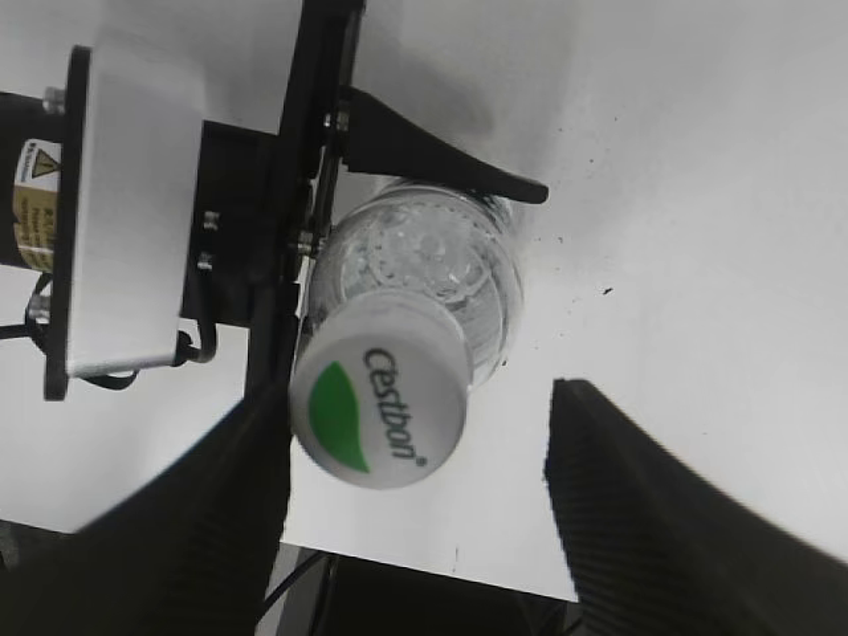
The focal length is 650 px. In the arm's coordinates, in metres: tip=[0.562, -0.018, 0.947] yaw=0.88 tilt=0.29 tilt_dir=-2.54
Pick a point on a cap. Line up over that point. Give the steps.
Cap: at (380, 404)
Spot straight below the gripper: (421, 429)
Offset right in the picture ≈ -0.006 m
Offset up in the picture ≈ 0.008 m
Picture right, in the arm's axes = (cos(yaw), sin(yaw)) = (cos(0.88), sin(0.88)) = (0.637, 0.771)
Picture up, in the arm's axes = (-sin(yaw), cos(yaw)) = (-0.771, 0.637)
Move = offset right * picture right + offset up * picture up = -0.006 * (0.637, 0.771) + 0.008 * (-0.771, 0.637) = (-0.010, 0.000) m
Target = tip + move = (0.562, -0.018) + (-0.010, 0.000) = (0.552, -0.018) m
Length of the move = sqrt((-0.010)^2 + 0.000^2) = 0.010 m
Lined up before moving (within 0.02 m)? 0.010 < 0.02, so yes
